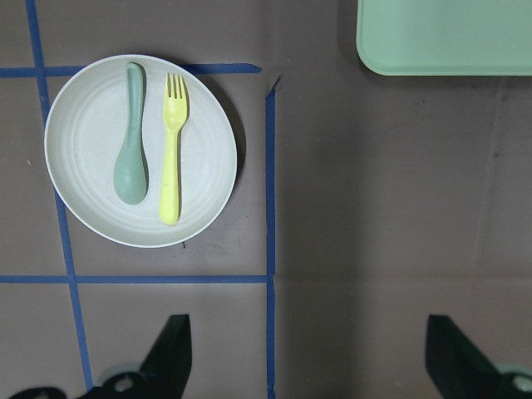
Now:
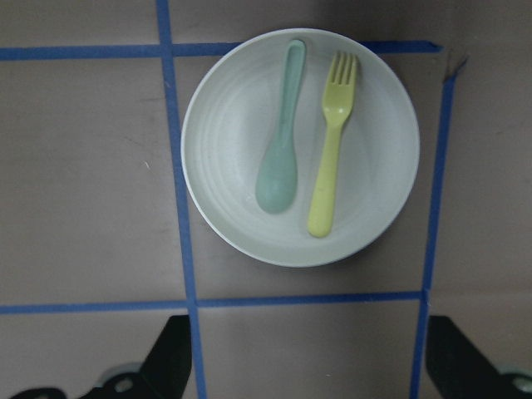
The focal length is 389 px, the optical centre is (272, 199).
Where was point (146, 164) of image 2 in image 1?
[27, 161]
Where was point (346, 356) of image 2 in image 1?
[208, 332]
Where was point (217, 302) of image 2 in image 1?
[93, 279]
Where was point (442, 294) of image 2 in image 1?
[286, 279]
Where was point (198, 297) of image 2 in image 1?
[76, 273]
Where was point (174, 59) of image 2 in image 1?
[47, 78]
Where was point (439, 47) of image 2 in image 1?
[258, 69]
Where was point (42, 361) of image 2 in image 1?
out of view
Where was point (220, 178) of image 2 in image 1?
[87, 173]
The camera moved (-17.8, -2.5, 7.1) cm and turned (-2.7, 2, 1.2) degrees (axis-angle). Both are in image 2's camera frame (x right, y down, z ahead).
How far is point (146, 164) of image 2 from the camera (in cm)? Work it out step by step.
Same point in image 1: (27, 161)
Lens distortion: small
Without the rotation = (27, 161) rotated by (2.7, -2, -1.2) degrees = (5, 147)
Shift in x = 5 - 146 = -141 px
Pixels from centre = 5 - 272 = -267 px
Depth = (focal length × move right - pixels from centre × move ahead) / shift = (389 × (-17.8) - (-267) × 7.1) / (-141) = (-6924.2 - (-1895.7)) / (-141) = -5028.5 / (-141) = 35.7 cm
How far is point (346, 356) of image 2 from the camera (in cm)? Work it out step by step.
Same point in image 1: (208, 332)
Lens distortion: small
Without the rotation = (208, 332) rotated by (2.7, -2, -1.2) degrees = (198, 314)
Shift in x = 198 - 346 = -148 px
Pixels from centre = 198 - 272 = -74 px
Depth = (focal length × move right - pixels from centre × move ahead) / shift = (389 × (-17.8) - (-74) × 7.1) / (-148) = (-6924.2 - (-525.4)) / (-148) = -6398.8 / (-148) = 43.2 cm
